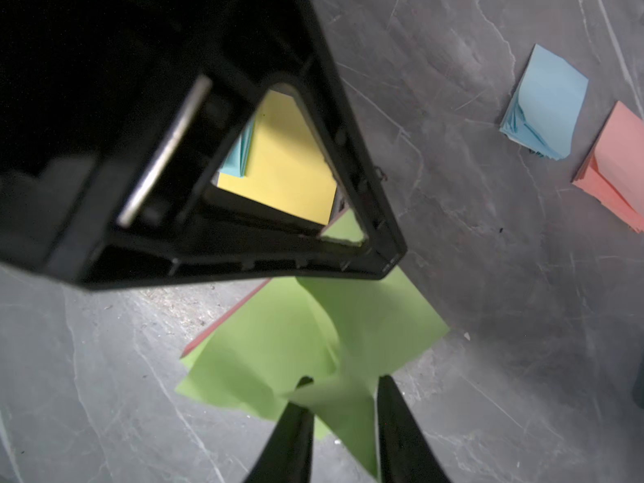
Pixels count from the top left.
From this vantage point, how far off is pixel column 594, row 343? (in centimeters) 20.2 cm
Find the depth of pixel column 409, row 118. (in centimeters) 19.4 cm
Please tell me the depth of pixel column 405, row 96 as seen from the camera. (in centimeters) 19.4 cm
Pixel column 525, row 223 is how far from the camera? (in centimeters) 19.9 cm
